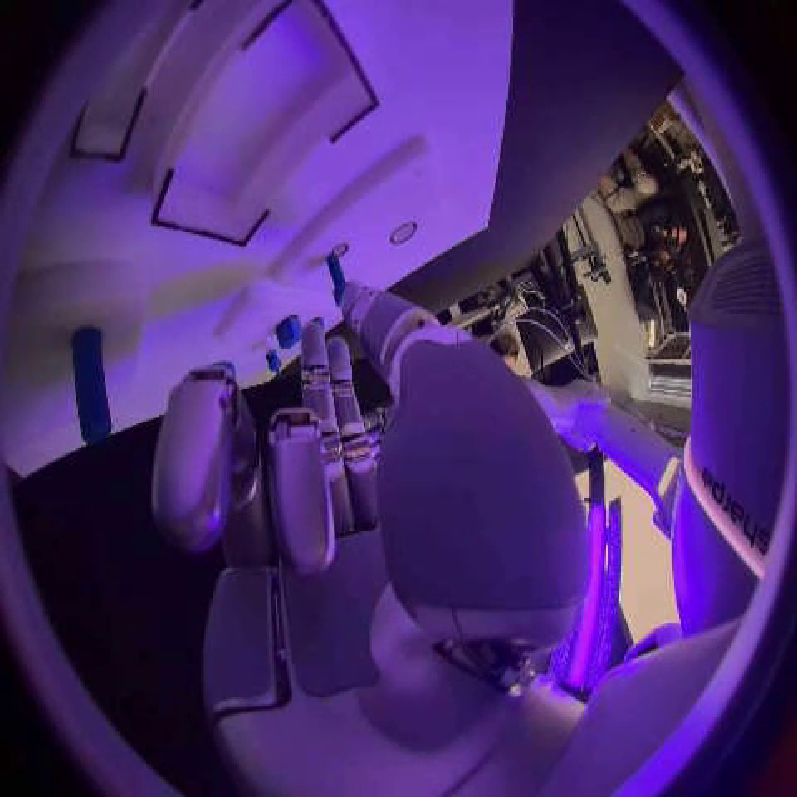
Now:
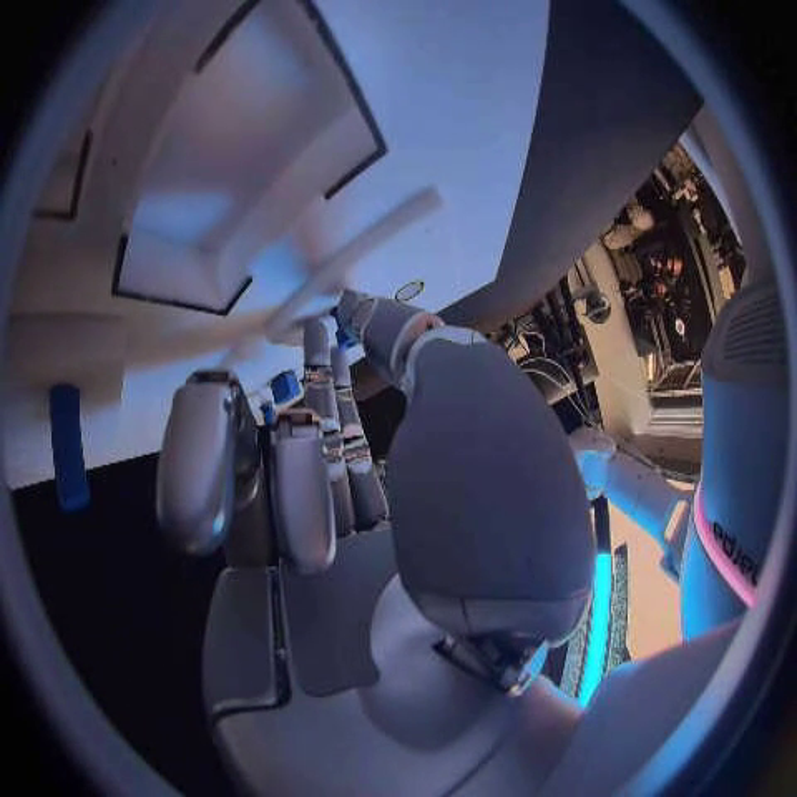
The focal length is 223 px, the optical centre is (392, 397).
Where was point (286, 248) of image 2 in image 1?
[295, 189]
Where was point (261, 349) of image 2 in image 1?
[270, 294]
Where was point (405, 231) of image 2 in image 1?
[399, 175]
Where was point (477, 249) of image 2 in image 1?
[467, 195]
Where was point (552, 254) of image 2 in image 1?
[544, 206]
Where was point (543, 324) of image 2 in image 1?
[542, 282]
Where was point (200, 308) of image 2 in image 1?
[222, 238]
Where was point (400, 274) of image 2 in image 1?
[395, 216]
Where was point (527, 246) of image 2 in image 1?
[517, 195]
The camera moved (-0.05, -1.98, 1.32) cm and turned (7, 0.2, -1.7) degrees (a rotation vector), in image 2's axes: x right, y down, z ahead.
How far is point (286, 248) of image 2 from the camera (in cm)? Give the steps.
In image 1: (295, 189)
Lens distortion: too large to triangulate
Depth ≈ 7.5 cm
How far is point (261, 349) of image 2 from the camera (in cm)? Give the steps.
In image 1: (270, 294)
Lens distortion: too large to triangulate
Depth ≈ 13.0 cm
